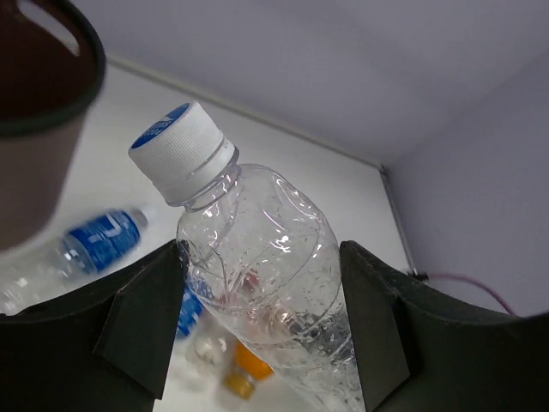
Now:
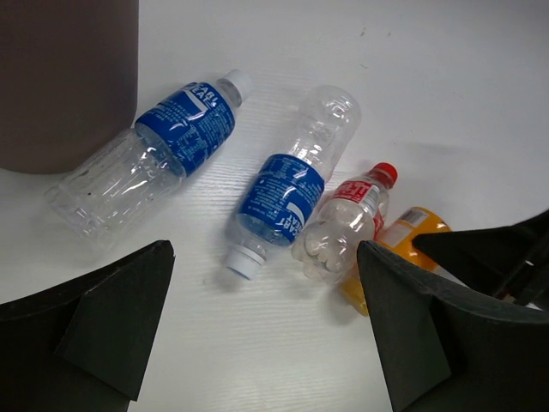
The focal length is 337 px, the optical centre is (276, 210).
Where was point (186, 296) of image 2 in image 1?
hidden
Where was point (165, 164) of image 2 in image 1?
[82, 264]
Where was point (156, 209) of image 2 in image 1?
hidden
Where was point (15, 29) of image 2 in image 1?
[24, 186]
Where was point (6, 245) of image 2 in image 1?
out of view
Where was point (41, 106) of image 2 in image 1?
[10, 220]
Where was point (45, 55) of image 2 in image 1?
[30, 196]
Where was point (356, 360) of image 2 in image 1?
out of view
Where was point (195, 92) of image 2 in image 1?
[114, 216]
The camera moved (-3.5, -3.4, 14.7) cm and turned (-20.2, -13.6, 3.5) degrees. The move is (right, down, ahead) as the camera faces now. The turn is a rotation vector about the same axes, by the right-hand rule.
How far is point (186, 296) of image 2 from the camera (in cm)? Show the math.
Match in image 1: hidden, so can't triangulate
Depth by eye ≈ 30.9 cm
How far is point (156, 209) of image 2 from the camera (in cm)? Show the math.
Match in image 1: hidden, so can't triangulate
Depth by eye ≈ 31.7 cm
